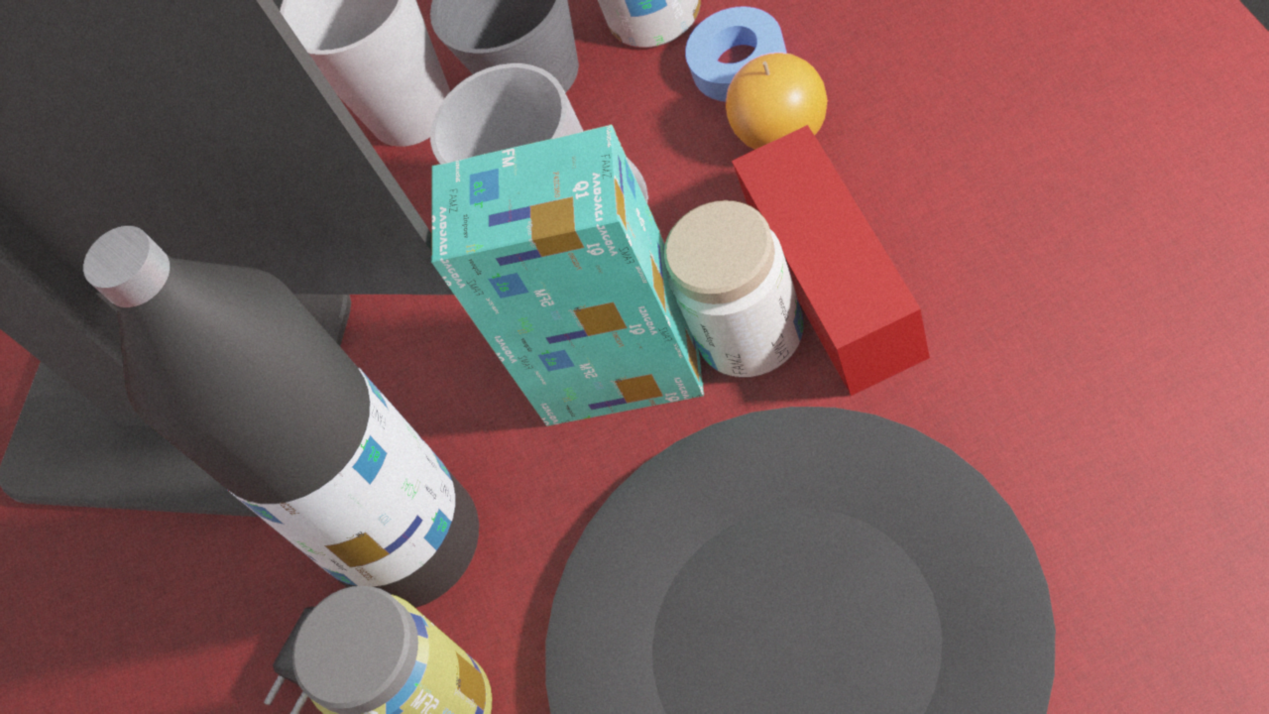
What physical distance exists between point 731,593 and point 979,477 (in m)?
0.145

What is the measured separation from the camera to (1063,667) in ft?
2.414

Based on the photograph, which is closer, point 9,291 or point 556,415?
point 9,291

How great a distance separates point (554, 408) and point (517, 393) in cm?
4.5

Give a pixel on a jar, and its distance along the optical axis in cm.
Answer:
(384, 659), 70.6 cm

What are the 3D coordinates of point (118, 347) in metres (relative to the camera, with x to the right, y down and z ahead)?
(-0.302, -0.006, 0.866)

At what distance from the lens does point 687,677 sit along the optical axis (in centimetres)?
78.0

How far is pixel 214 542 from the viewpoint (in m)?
0.904

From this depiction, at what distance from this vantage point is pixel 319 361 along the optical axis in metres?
0.681

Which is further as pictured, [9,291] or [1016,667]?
[9,291]

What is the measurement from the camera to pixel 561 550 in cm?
84.0

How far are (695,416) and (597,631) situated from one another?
140mm

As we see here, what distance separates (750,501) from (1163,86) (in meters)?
0.355

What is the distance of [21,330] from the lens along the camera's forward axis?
847 millimetres

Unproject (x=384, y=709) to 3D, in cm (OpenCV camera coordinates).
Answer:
(-12.1, 17.0, 71.3)

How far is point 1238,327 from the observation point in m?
0.798

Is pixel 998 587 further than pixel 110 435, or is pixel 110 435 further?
pixel 110 435

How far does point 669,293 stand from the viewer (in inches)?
32.09

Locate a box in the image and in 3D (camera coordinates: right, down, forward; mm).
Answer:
(565, 275), at (-35, -41, 745)
